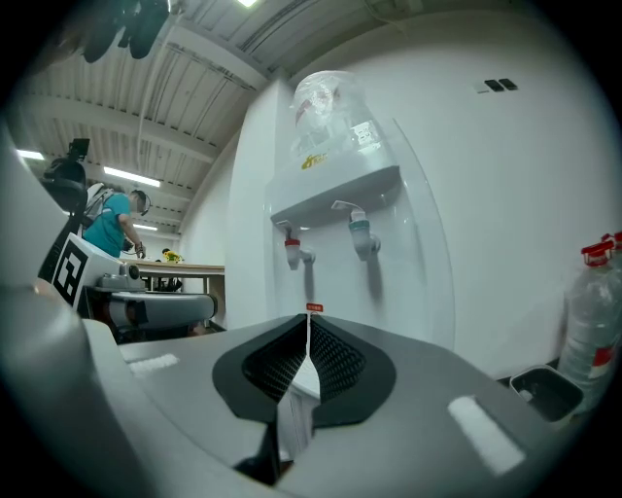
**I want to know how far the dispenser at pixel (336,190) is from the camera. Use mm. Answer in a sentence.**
From where the picture was taken, the dispenser at pixel (336,190) is about 214 millimetres away.

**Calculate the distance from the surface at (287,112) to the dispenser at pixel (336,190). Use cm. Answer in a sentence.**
The vector from the surface at (287,112) to the dispenser at pixel (336,190) has a length of 116.8 centimetres.

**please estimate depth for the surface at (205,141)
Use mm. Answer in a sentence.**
The z-distance from the camera to the surface at (205,141) is 1964 millimetres.

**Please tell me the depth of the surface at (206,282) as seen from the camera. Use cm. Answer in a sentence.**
The distance from the camera to the surface at (206,282) is 175.3 centimetres.

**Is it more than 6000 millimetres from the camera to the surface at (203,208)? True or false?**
False

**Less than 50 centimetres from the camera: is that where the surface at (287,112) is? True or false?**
False

